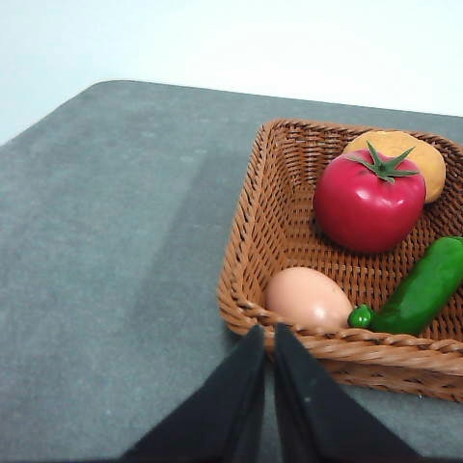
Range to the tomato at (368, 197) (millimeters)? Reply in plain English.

The camera sees the tomato at (368, 197) at a depth of 301 mm.

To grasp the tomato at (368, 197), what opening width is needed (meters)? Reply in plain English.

The estimated width of the tomato at (368, 197) is 0.077 m.

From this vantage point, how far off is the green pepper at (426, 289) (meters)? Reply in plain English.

The camera is separated from the green pepper at (426, 289) by 0.271 m.

